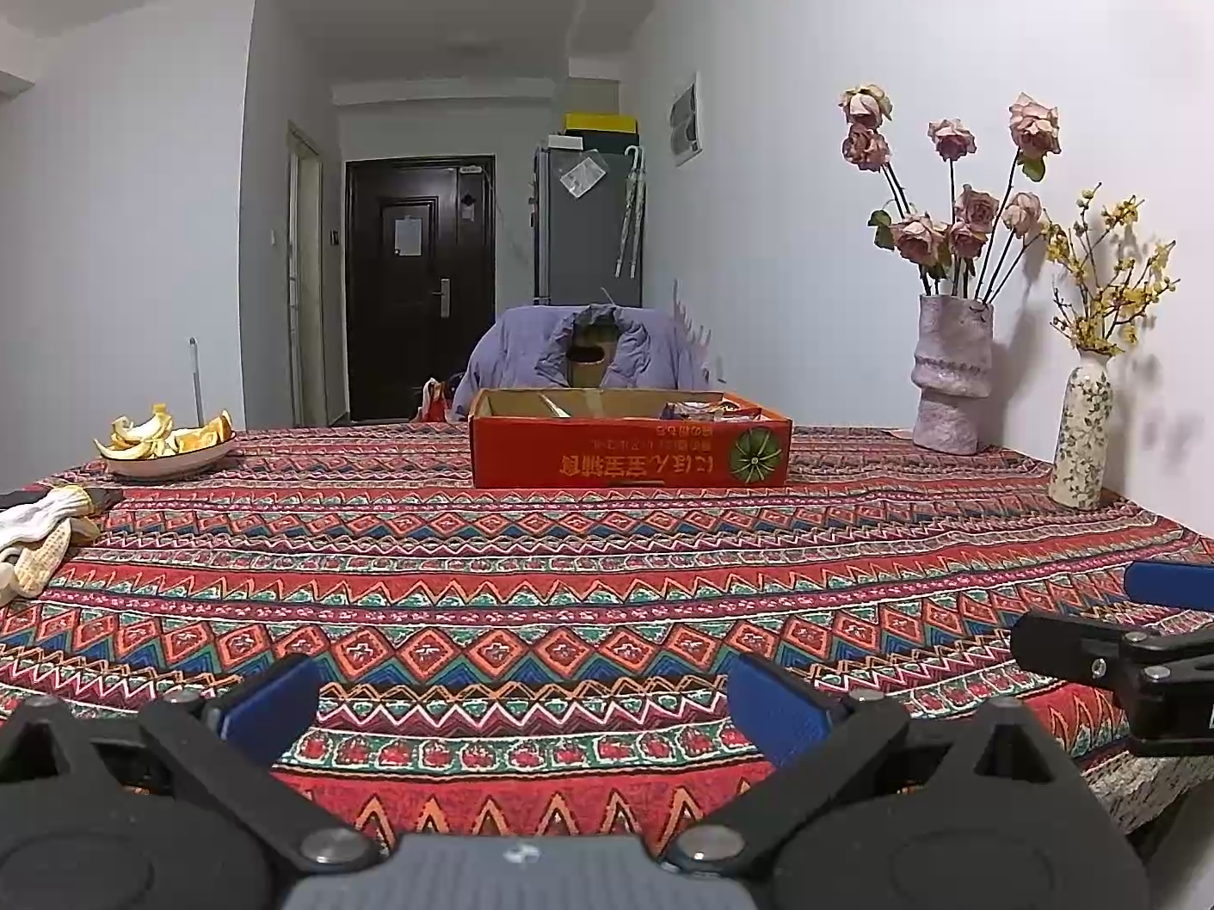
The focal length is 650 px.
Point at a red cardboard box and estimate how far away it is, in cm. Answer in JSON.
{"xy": [613, 437], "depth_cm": 61.5}
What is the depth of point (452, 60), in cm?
373.9
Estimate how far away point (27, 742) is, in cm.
6.9
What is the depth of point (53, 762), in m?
0.07
